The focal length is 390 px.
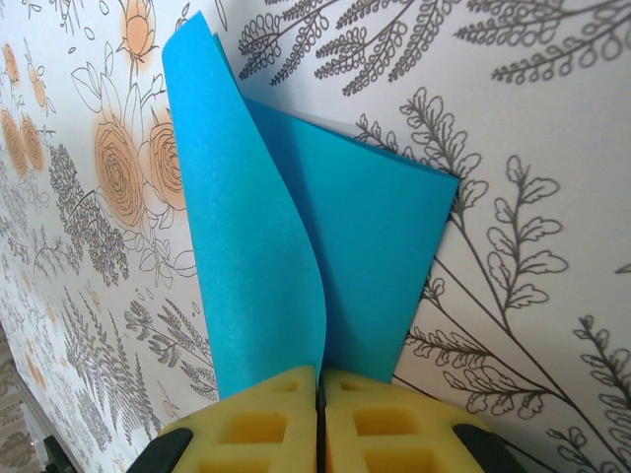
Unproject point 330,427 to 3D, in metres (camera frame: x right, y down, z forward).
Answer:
(0.002, 0.031, 0.062)

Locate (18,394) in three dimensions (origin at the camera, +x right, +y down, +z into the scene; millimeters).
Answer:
(-498, 263, 632)

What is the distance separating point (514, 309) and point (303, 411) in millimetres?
39

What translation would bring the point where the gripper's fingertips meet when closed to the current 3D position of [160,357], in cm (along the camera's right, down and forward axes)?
(-6.8, 1.5, 6.8)

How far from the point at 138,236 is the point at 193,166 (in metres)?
0.071

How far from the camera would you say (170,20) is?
97mm

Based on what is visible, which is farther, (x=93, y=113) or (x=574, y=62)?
(x=93, y=113)

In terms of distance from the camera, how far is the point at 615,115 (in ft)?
0.146

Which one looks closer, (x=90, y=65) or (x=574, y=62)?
(x=574, y=62)

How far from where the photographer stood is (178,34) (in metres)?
0.080

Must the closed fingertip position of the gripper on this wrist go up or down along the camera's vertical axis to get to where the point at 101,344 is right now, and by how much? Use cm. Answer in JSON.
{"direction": "down", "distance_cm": 2.6}

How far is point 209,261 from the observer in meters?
0.093

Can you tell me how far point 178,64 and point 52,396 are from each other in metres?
0.444

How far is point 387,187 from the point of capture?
2.58 inches

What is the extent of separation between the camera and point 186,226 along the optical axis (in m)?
0.118

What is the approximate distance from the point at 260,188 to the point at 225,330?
39 millimetres

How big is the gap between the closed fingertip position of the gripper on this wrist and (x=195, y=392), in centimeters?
7.6

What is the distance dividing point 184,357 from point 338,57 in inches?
4.77

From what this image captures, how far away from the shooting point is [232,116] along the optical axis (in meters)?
0.078

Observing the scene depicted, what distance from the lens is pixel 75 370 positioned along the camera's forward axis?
283 millimetres

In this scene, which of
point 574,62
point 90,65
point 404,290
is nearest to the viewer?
point 574,62

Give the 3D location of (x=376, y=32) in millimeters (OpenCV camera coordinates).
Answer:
(9, -33, 61)

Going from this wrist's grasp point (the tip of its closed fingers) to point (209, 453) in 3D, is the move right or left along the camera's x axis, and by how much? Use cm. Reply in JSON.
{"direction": "left", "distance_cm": 1.7}

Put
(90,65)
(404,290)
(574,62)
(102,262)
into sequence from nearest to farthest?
(574,62) → (404,290) → (90,65) → (102,262)

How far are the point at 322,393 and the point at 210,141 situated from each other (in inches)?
2.24

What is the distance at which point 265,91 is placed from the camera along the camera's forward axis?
0.081 meters

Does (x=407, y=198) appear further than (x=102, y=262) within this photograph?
No
